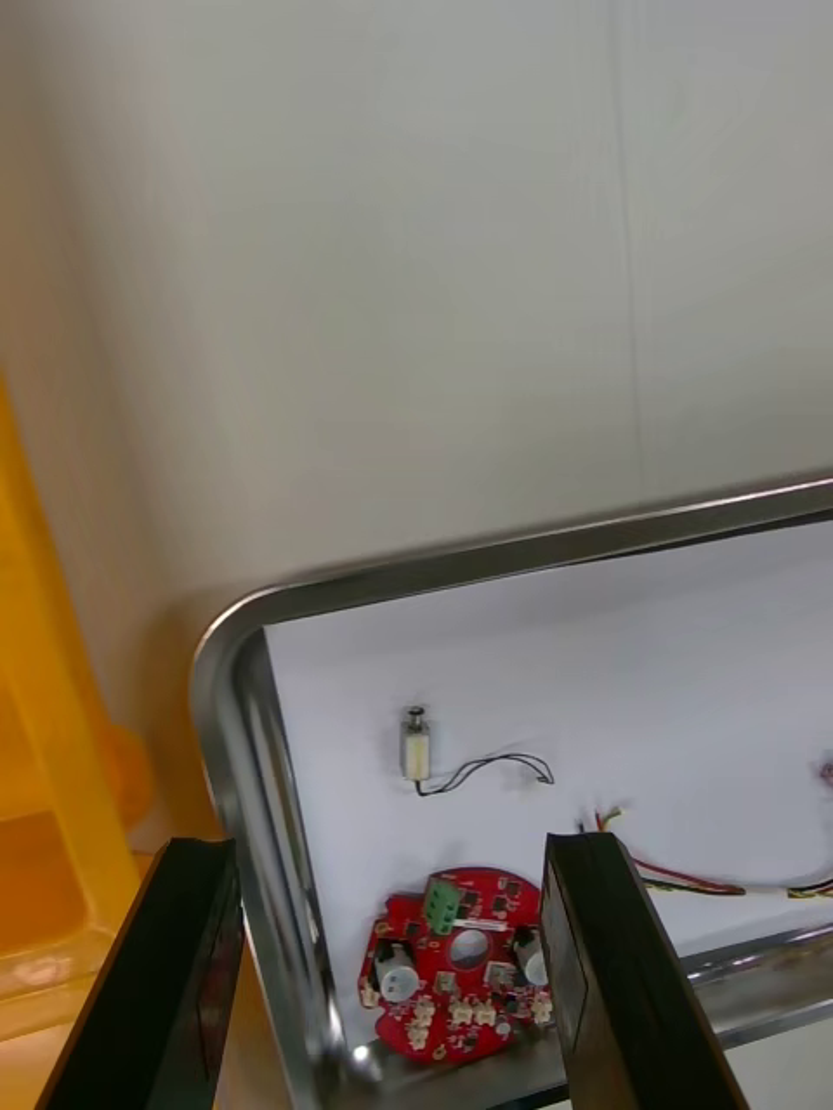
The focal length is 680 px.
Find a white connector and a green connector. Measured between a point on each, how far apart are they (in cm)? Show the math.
White connector: at (415, 731), depth ≈ 27.0 cm
Green connector: at (441, 907), depth ≈ 28.6 cm
Offset in the image plane ≈ 8.1 cm
Depth offset = 28.6 − 27.0 = 1.6 cm
Distance = √(offset in the image plane² + depth offset²) = √(8.1² + 1.6²) = 8.3 cm
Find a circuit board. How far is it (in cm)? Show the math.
Pixel: (469, 989)
Edge pixels: (359, 976), (518, 958)
Apparent span = √((518 − 359)² + (976 − 958)²) = 160 px
Actual span ≈ 7.1 cm
Distance = focal length × actual span ÷ apparent span = 680 × 7.1 ÷ 160 = 30.2 cm
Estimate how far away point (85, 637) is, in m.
0.247
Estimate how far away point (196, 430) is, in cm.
23.9
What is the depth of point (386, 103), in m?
0.226
